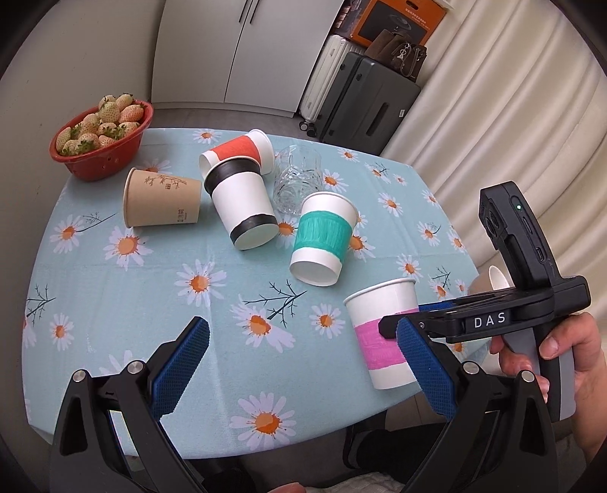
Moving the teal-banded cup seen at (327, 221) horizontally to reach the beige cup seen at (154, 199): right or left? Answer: Left
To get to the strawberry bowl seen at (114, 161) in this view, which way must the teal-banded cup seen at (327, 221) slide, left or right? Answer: Left
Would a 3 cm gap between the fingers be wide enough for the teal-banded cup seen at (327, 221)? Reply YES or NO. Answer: NO
